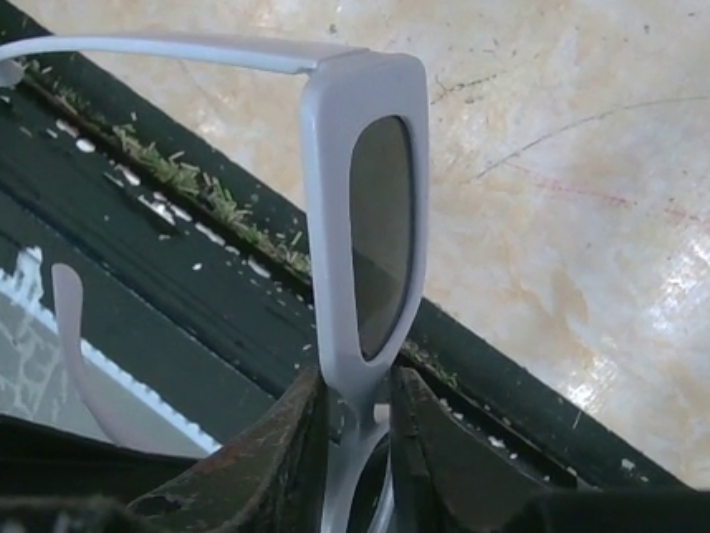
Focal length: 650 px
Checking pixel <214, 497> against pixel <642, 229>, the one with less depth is pixel <214, 497>.
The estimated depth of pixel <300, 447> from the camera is 3.9 inches.
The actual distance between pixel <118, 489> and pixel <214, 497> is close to 4.7 inches.
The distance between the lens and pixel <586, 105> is 11.0 inches.
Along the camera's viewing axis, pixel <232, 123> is 13.5 inches out.
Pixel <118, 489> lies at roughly 7.1 inches from the camera.
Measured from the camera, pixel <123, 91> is 14.6 inches away.
